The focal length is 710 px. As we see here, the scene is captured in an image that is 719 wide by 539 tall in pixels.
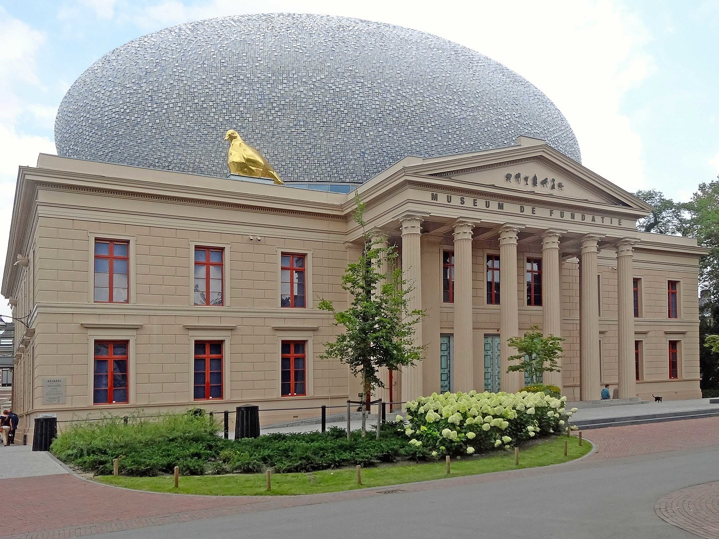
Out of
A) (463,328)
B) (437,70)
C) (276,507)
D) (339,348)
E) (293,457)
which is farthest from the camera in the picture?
(437,70)

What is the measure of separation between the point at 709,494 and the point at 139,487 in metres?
11.5

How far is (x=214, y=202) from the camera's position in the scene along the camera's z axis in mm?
31297

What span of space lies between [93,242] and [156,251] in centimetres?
253

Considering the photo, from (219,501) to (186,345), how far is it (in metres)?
17.0

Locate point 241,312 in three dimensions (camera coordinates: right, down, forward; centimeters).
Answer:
(-521, 189, 3153)

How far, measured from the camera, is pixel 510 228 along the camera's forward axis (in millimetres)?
32562

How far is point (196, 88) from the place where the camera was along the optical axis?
3712 cm

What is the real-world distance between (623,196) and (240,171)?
19.0 metres

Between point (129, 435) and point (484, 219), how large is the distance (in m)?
18.4

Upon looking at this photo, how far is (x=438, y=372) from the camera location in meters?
33.9

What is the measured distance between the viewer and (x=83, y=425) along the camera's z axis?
22.0m

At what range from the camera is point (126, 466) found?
1675 centimetres

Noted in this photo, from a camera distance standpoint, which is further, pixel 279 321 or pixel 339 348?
pixel 279 321

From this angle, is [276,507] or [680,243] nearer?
[276,507]

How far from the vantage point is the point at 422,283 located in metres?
33.8

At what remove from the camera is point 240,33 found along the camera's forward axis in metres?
39.6

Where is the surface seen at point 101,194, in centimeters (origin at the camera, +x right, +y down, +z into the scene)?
(-1043, -304, 2880)

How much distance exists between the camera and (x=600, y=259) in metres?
40.7

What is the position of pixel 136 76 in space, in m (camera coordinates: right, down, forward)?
(-11.98, -10.37, 38.16)

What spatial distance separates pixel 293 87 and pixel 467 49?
1394 centimetres

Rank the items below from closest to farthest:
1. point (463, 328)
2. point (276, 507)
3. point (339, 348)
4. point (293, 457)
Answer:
point (276, 507) → point (293, 457) → point (339, 348) → point (463, 328)
